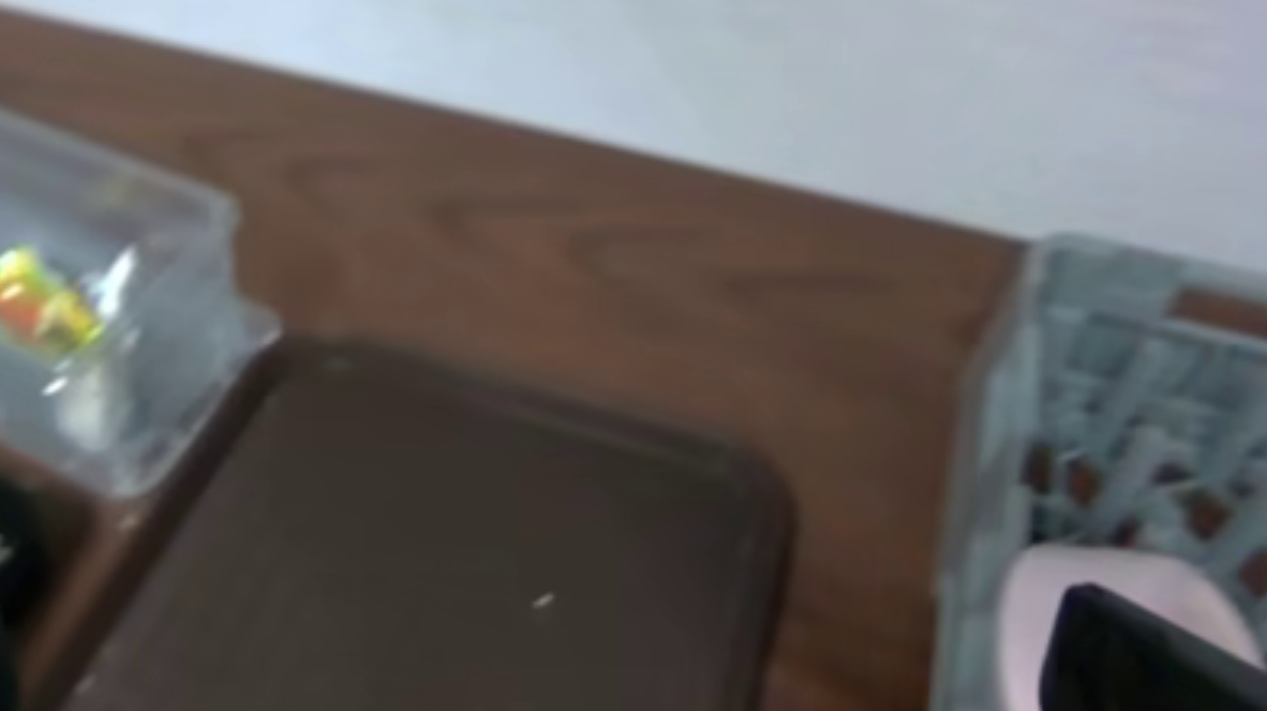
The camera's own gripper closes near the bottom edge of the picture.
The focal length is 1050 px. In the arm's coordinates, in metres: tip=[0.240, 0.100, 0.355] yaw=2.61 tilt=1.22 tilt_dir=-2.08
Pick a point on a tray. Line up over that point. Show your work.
Tray: at (422, 680)
Spot straight below the gripper: below the picture
Error right in the picture ~ -0.058 m
Error up in the picture ~ 0.170 m
Picture right, in the arm's axes = (cos(yaw), sin(yaw)) = (cos(2.61), sin(2.61)) = (-0.862, 0.507)
Picture up, in the arm's axes = (-sin(yaw), cos(yaw)) = (-0.507, -0.862)
Move = error right * picture right + error up * picture up = -0.058 * (-0.862, 0.507) + 0.170 * (-0.507, -0.862) = (-0.036, -0.176) m
Target = tip + move = (0.240, 0.100) + (-0.036, -0.176) = (0.204, -0.076) m
Distance to move = sqrt((-0.036)**2 + (-0.176)**2) = 0.180 m
Lined up already (within 0.02 m)? 0.180 >= 0.02, so no
